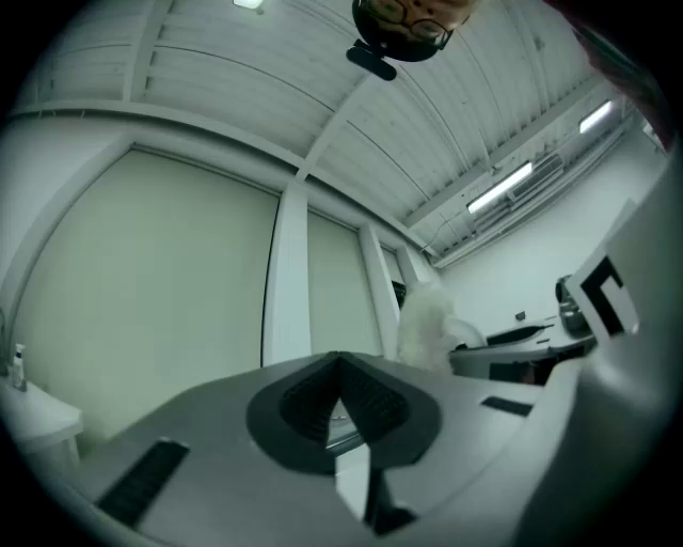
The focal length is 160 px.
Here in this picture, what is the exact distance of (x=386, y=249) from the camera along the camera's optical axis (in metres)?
2.399

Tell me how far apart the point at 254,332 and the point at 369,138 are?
184.8cm

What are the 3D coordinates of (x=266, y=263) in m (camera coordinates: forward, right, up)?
(0.976, -0.487, 0.056)

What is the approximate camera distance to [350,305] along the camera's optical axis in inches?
51.28

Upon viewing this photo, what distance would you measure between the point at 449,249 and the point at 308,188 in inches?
118.95

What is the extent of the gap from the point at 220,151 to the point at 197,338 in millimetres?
1270

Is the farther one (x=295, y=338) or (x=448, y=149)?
(x=448, y=149)

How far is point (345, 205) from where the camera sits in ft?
5.498

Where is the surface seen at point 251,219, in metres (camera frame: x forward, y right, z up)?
(1.044, -0.656, 0.379)

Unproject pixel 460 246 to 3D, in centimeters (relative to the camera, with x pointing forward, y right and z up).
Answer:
(267.6, 225.8, 49.7)

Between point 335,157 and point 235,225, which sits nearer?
point 235,225

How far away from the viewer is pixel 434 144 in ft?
4.440

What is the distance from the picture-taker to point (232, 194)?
1012 millimetres

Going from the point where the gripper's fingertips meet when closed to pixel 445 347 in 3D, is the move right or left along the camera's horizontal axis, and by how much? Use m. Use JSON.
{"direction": "right", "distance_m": 0.094}

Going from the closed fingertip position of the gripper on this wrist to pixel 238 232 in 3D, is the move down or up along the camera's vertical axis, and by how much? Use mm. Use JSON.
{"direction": "up", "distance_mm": 313}

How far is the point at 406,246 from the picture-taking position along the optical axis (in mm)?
2432

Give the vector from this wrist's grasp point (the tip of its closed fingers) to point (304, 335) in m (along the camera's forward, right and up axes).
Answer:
(0.638, -0.193, -0.259)

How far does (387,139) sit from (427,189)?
0.917 meters

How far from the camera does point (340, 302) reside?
1.245m

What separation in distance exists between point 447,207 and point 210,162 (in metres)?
2.914

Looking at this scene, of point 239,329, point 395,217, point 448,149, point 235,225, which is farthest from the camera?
point 395,217

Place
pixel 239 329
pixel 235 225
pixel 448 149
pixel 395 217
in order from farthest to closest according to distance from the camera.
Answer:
pixel 395 217 → pixel 448 149 → pixel 235 225 → pixel 239 329

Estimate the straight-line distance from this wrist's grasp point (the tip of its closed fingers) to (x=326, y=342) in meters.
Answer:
0.969

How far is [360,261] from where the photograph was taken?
5.605 feet

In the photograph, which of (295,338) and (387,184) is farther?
(387,184)

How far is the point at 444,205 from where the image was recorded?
193.0cm

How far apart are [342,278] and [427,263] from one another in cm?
221.6
